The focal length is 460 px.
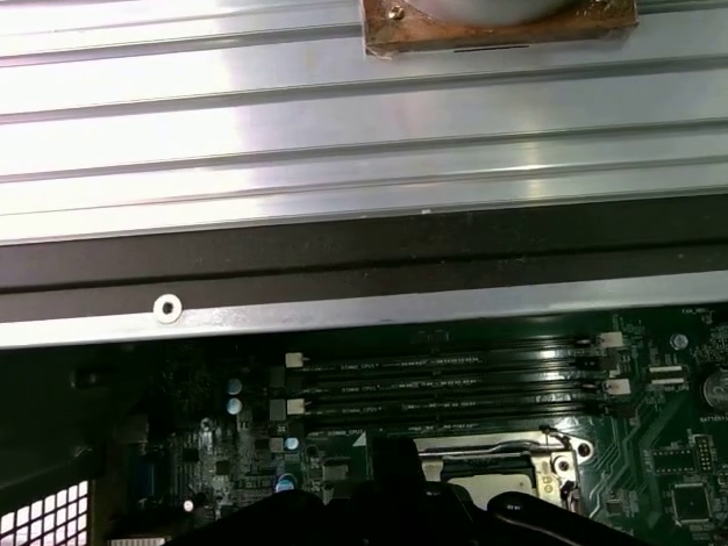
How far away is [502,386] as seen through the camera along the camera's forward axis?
0.711 ft

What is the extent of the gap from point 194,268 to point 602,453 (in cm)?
21.1

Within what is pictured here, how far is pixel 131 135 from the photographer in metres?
0.273

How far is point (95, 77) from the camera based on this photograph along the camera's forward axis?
0.919 feet

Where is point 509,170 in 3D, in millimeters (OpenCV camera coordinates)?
(83, -59, 262)

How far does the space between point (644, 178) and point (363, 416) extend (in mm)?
204

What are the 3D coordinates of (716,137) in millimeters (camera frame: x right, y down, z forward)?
(202, -78, 262)

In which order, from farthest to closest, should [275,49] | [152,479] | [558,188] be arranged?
[275,49] > [558,188] > [152,479]

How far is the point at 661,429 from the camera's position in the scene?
8.38 inches

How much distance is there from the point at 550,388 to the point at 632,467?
51 millimetres

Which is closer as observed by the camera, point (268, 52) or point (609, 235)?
point (609, 235)

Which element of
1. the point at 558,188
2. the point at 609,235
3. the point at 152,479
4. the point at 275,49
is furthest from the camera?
the point at 275,49

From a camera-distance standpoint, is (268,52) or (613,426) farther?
(268,52)

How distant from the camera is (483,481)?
8.02 inches

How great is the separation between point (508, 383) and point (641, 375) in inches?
2.52

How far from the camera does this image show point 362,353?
222mm

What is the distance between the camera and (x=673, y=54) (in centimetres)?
27.0

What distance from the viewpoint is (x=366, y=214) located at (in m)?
0.261

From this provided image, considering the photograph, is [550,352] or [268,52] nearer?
[550,352]

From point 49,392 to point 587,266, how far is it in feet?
0.456

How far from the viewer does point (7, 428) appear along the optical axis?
0.115 metres

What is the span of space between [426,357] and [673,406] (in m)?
0.119

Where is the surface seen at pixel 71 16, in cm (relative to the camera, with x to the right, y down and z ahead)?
(-18.5, -16.2, 28.8)
